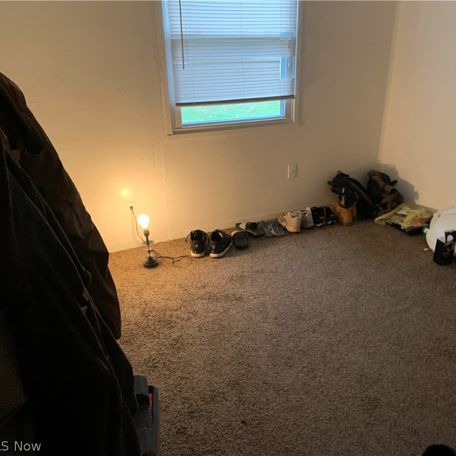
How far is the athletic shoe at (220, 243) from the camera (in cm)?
315.8
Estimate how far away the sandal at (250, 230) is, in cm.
347.2
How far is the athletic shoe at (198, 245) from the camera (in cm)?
321.2
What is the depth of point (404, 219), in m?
3.484
